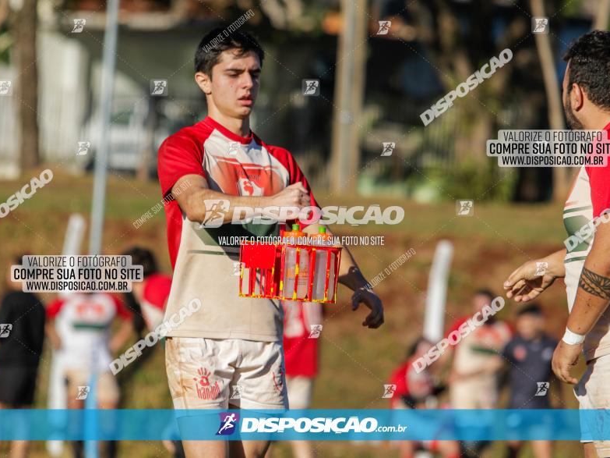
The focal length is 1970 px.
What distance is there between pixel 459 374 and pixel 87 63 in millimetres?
22725

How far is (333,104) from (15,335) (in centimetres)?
1845

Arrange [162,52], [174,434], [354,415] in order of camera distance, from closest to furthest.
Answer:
[354,415]
[174,434]
[162,52]

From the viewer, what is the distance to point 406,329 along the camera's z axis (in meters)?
25.7

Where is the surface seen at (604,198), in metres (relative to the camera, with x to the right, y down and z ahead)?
(1.19, -0.12, 7.85)

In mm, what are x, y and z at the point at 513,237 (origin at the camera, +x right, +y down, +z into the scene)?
(2871, 118, 27101)

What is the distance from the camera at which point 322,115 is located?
36780 mm

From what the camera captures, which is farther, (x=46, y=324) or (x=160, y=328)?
(x=46, y=324)

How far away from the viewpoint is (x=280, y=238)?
8.77m

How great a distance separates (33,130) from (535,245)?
1052 cm

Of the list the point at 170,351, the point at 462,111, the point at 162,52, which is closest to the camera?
the point at 170,351

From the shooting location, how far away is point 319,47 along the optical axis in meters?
39.2

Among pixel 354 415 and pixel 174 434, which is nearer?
pixel 354 415

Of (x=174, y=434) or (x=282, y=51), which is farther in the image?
(x=282, y=51)

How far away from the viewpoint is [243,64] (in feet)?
29.4

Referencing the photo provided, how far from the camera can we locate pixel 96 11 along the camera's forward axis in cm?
3626

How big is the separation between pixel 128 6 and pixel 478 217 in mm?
15294

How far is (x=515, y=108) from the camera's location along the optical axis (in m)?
35.6

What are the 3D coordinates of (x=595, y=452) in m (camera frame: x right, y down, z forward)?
(1.24, 0.95, 8.42)

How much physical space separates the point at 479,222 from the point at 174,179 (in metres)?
20.6

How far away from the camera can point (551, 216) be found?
2997 centimetres

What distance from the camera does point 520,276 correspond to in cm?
930

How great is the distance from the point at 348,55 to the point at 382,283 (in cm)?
587
